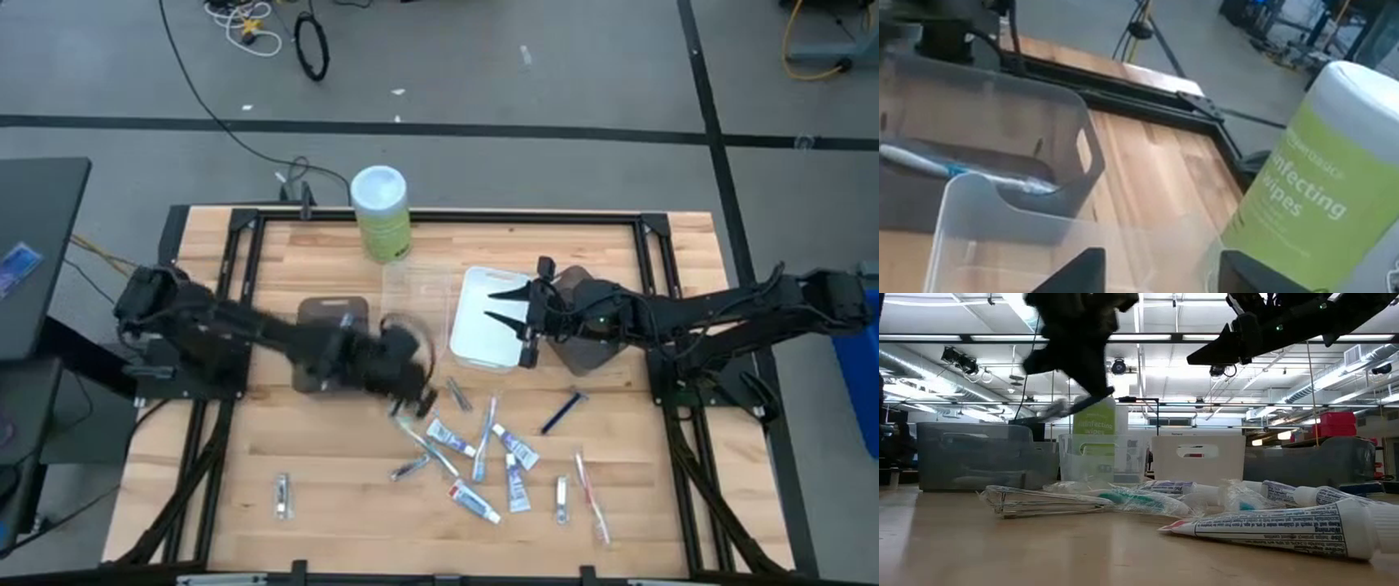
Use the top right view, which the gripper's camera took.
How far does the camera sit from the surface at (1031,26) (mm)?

around 3040 mm

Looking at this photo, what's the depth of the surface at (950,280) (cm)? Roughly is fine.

around 34 cm

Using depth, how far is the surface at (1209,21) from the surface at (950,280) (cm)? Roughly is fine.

around 484 cm

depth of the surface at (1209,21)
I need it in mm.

around 4942 mm

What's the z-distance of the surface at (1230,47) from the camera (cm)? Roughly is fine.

around 446 cm

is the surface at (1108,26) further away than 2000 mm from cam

yes

